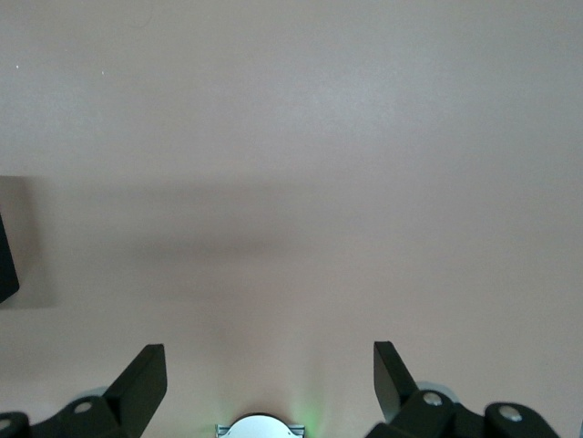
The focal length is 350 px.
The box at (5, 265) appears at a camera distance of 62 centimeters.
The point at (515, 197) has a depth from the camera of 62 centimeters.
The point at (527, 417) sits 9 centimeters from the camera.
